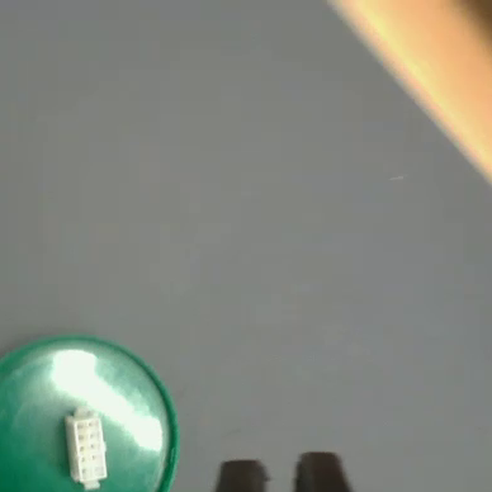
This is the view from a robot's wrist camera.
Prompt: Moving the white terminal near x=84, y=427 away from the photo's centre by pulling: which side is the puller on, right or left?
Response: left

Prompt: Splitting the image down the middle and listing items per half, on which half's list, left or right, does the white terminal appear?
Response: left

